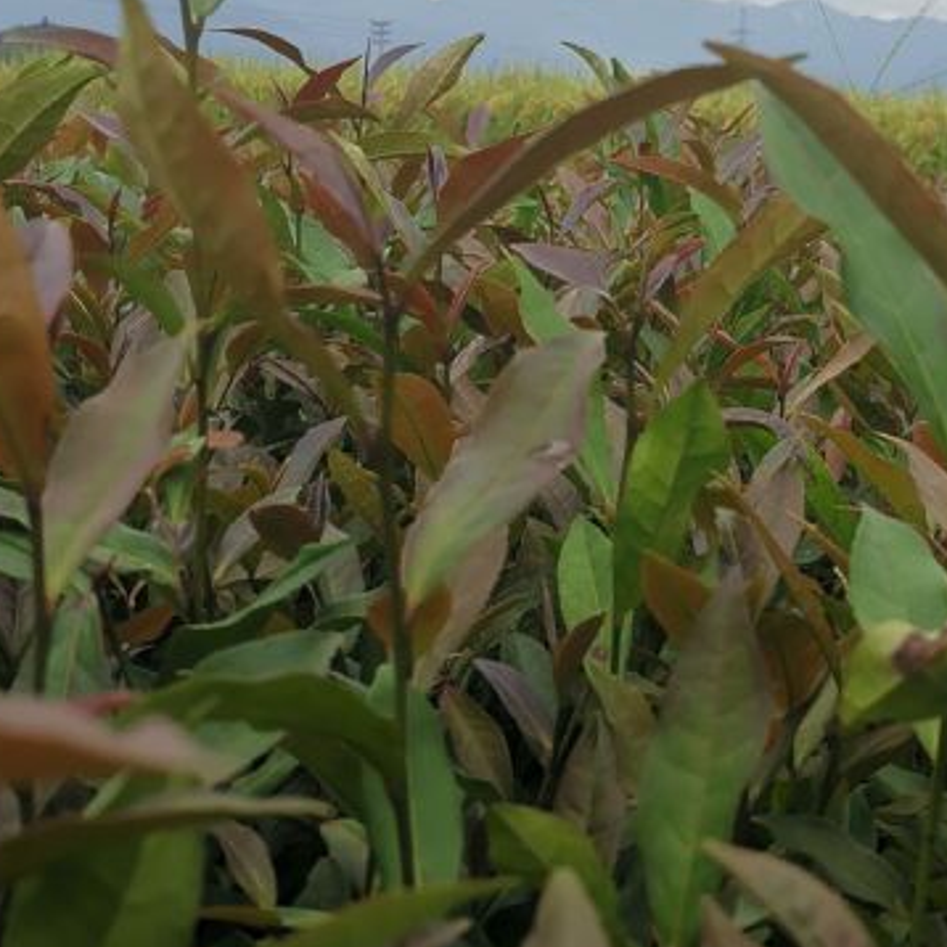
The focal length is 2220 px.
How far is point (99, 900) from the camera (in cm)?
26.6
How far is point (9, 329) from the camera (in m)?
0.29
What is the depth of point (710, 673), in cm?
32.9
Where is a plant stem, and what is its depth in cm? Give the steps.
Pixel: (392, 525)
Edges: (382, 265), (408, 879)
Span in pixels = sqrt((408 - 382)^2 + (879 - 265)^2) = 615 px
Physical span: about 8.8 cm
Distance from the camera = focal length * physical span / span in pixels = 2220 * 8.8 / 615 = 31.8 cm
